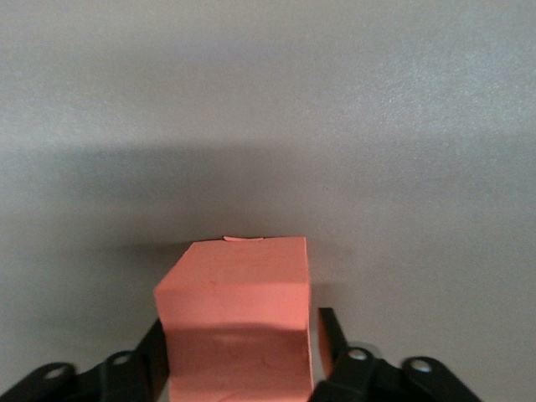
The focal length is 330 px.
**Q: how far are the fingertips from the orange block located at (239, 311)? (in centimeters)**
roughly 4.5 cm

